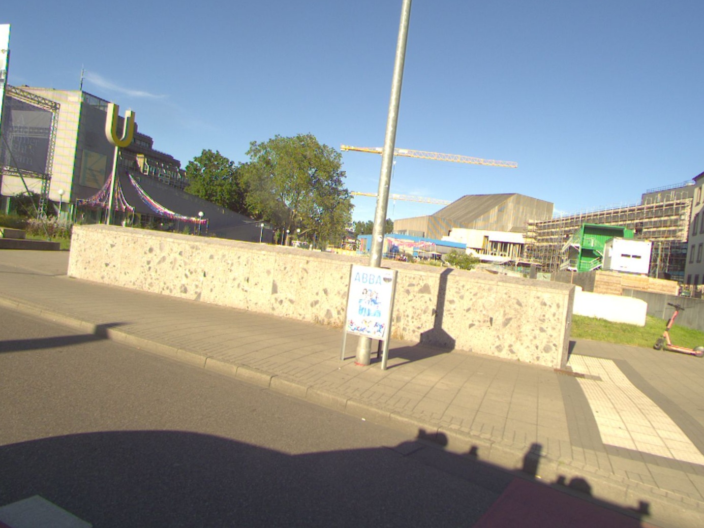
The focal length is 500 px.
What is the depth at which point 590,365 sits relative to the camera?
937cm

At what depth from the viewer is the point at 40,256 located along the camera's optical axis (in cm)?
1693

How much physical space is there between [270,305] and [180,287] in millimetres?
2331

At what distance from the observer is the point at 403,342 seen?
9584 mm

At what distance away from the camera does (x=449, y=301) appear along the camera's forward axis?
9461 mm

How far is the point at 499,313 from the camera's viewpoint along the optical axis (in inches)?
360

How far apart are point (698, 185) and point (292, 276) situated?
258 feet

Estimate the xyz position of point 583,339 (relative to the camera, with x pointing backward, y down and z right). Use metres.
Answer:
(-13.45, 2.01, 6.39)

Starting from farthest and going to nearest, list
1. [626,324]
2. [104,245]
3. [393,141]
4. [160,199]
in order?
[160,199], [626,324], [104,245], [393,141]

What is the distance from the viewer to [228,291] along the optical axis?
11.2 meters

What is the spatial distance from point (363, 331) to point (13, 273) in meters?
9.69

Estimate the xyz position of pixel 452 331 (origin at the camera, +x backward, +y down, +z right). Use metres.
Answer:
(-9.43, 1.23, 1.91)

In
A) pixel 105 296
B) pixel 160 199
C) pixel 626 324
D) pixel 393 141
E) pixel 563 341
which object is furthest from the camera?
pixel 160 199

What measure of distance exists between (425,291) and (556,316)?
95.7 inches

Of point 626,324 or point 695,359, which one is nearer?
point 695,359

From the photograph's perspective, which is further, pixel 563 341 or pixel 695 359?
pixel 695 359

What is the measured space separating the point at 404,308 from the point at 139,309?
4.82 m

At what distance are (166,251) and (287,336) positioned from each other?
5041 mm

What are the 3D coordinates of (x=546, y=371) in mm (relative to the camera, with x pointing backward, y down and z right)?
(-8573, 1801, 3404)

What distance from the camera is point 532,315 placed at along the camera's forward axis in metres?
8.91

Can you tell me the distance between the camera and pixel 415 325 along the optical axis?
968 centimetres

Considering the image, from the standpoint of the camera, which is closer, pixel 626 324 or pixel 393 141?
pixel 393 141

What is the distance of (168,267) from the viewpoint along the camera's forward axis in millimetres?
11790
